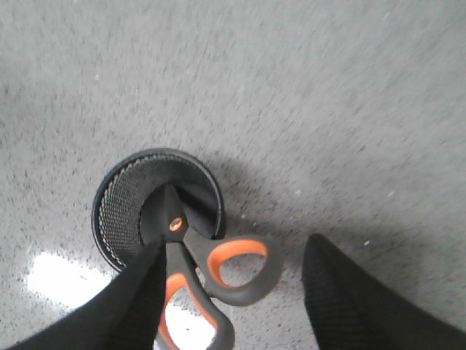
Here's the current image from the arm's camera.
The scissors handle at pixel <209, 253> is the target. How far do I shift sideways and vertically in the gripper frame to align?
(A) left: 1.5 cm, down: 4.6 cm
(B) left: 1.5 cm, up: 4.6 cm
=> (A) left: 1.5 cm, down: 4.6 cm
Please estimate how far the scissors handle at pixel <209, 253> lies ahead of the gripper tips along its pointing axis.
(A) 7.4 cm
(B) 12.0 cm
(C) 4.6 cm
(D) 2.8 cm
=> (A) 7.4 cm
